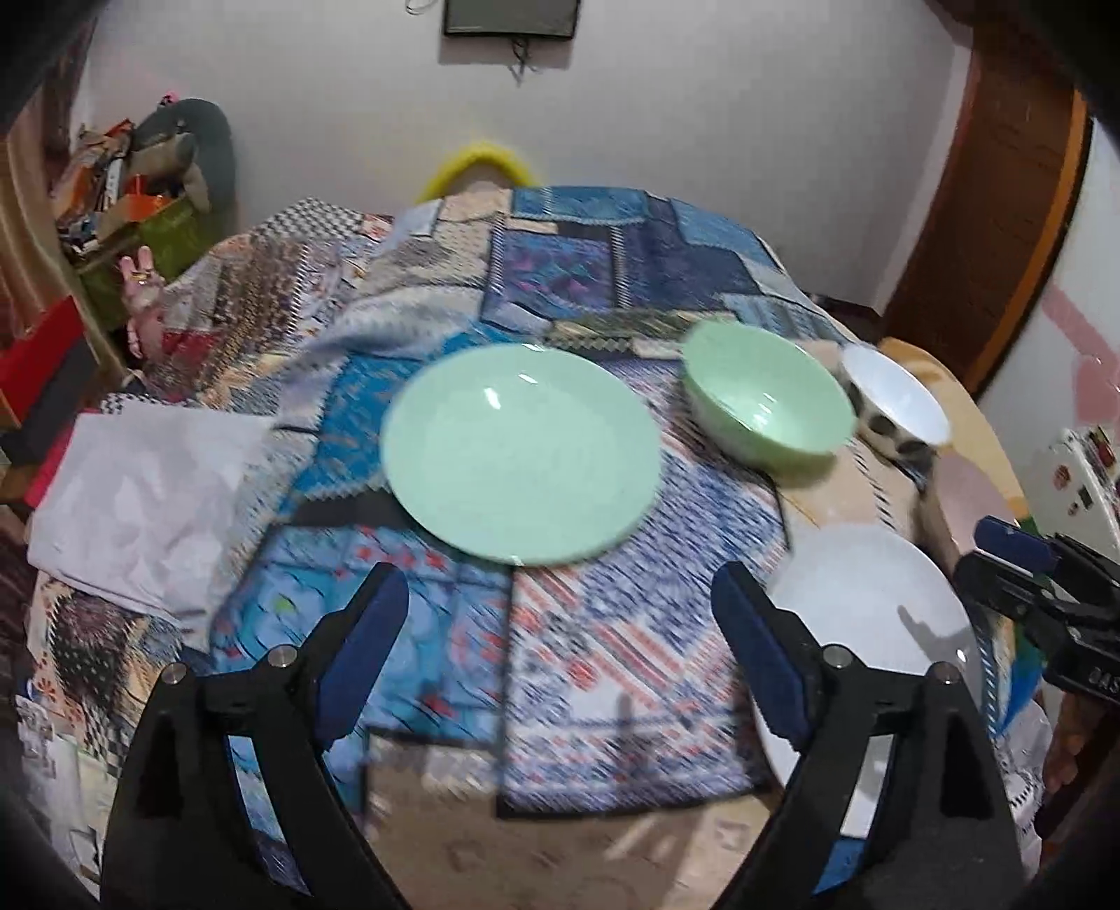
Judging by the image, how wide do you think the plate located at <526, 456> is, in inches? 7.1 in
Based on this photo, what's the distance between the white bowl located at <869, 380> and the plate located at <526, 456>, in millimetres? 373 mm
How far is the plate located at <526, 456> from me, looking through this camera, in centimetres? 28.7 cm
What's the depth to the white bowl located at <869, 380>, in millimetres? 373 mm
